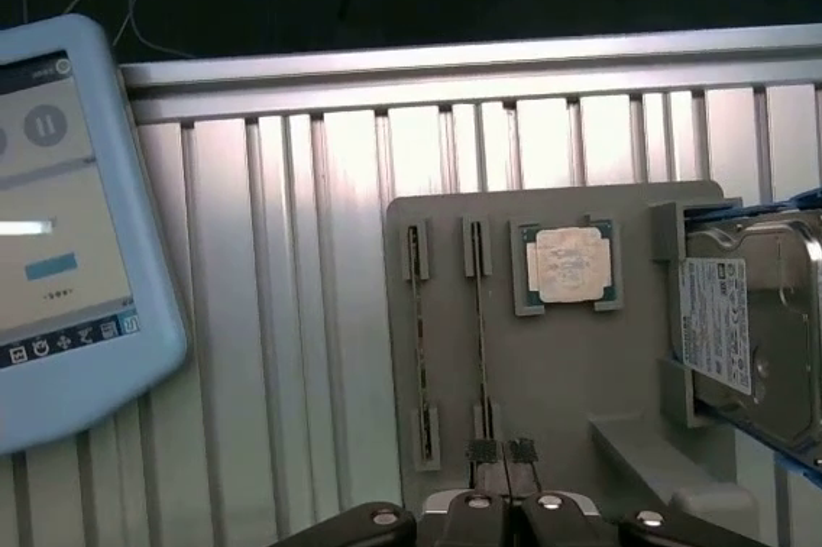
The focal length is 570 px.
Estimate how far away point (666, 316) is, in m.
0.350
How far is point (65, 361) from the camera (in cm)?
31.3
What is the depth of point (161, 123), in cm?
34.9
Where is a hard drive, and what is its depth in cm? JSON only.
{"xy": [783, 349], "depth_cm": 22.8}
